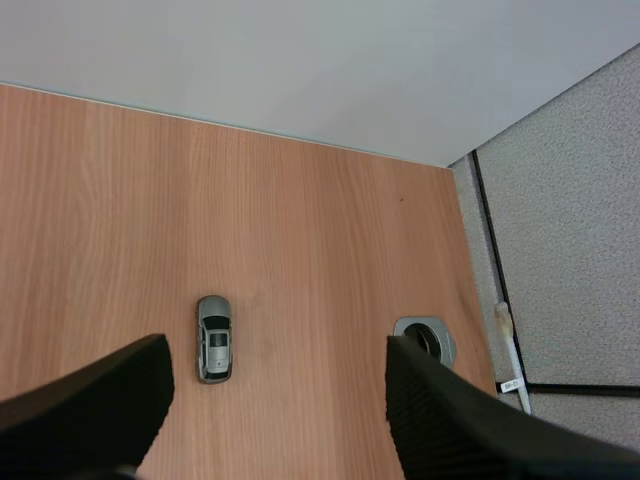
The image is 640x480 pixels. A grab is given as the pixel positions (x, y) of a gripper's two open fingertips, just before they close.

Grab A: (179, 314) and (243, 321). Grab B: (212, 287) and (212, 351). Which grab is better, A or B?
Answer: A

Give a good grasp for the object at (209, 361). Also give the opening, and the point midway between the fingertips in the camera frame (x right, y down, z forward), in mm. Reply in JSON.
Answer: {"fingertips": [[181, 340], [240, 339]], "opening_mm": 47, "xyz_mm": [-90, 78, 313]}

